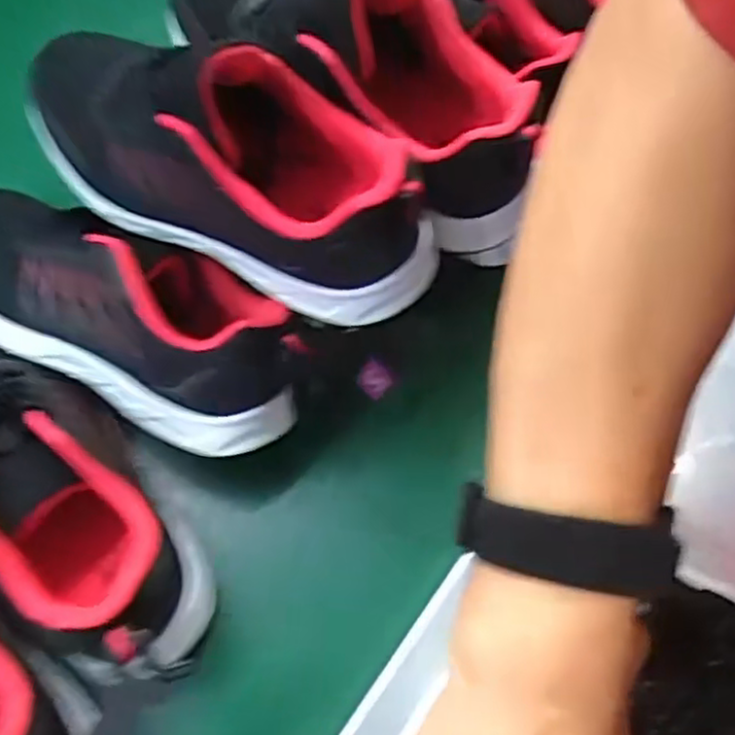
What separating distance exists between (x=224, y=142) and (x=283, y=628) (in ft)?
0.909

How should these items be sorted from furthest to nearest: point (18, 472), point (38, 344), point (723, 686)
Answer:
1. point (38, 344)
2. point (18, 472)
3. point (723, 686)

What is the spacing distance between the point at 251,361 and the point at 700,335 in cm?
24.8

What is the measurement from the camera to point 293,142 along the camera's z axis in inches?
15.75

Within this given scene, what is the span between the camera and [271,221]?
0.348 meters

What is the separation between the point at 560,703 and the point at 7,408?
321 millimetres

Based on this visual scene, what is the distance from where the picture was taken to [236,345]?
1.272 ft

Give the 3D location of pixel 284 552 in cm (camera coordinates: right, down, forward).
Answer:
(-5.1, 11.3, 44.9)

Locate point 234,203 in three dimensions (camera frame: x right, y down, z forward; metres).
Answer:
(-0.064, -0.078, 0.353)

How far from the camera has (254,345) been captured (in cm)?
39.1

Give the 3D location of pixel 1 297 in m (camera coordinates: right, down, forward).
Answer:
(-0.218, -0.041, 0.439)

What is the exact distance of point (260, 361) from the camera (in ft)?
1.317

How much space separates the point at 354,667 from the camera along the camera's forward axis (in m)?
0.428

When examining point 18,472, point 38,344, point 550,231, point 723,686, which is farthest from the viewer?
point 38,344

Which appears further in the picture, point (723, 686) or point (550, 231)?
point (723, 686)

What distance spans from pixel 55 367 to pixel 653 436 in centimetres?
34.8

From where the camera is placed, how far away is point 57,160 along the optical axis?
42.4 centimetres

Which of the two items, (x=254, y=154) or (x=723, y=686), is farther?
(x=254, y=154)

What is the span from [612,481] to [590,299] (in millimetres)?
52

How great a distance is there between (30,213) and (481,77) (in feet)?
0.933

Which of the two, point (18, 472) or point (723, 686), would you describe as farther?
point (18, 472)

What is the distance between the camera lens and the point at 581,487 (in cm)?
21.0

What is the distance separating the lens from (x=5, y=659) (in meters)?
0.343
